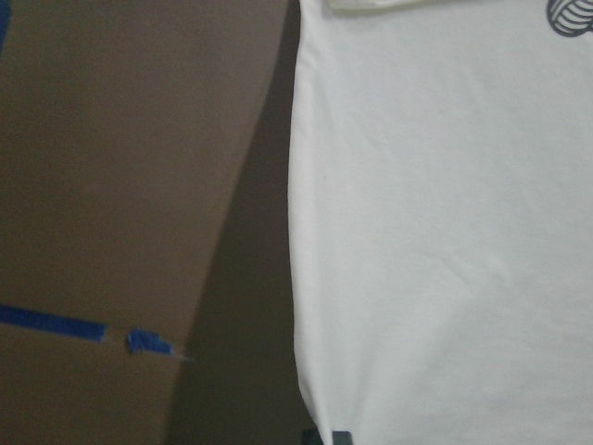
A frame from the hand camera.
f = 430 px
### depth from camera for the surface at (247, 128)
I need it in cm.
Around 23.9 cm.

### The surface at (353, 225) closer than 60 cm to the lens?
yes

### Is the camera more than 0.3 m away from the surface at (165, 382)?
no

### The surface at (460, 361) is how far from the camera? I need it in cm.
That's 25.1 cm.

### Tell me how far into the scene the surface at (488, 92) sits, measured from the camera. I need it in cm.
Its depth is about 25.1 cm.

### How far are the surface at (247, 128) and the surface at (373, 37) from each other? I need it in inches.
Approximately 3.5 in.

